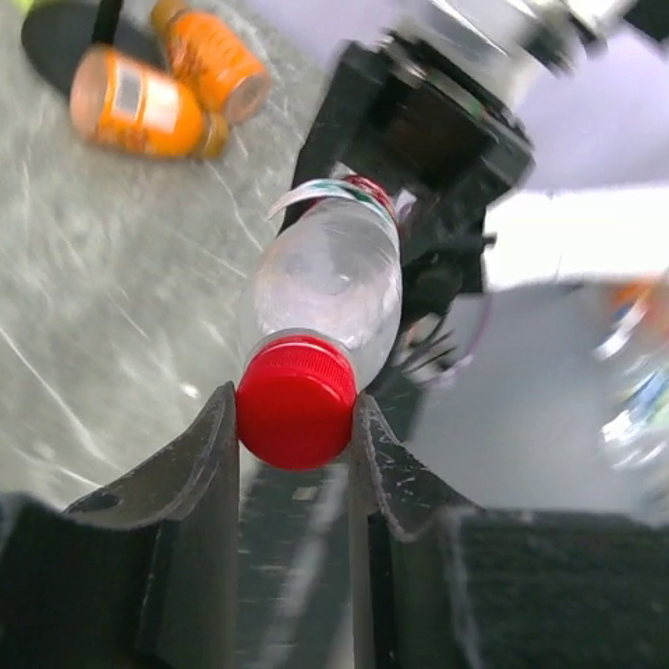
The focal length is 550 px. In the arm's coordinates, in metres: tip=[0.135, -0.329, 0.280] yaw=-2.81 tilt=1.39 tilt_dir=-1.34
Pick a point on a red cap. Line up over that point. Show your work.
Red cap: at (297, 393)
Going straight down, the gripper lands at: (304, 402)
Offset right in the image ≈ -0.010 m
Offset up in the image ≈ -0.005 m
Image right, in the arm's axes = (cos(yaw), sin(yaw)) = (cos(-2.81), sin(-2.81)) = (-0.946, -0.326)
Image up, in the arm's axes = (-sin(yaw), cos(yaw)) = (0.326, -0.946)
Move = offset right * image right + offset up * image up = -0.010 * (-0.946, -0.326) + (-0.005) * (0.326, -0.946) = (0.008, 0.008) m
Target = tip + move = (0.135, -0.329) + (0.008, 0.008) = (0.143, -0.321) m
Distance to move = sqrt(0.008^2 + 0.008^2) = 0.011 m
Lined up before the move (within 0.02 m)? 0.011 < 0.02, so yes
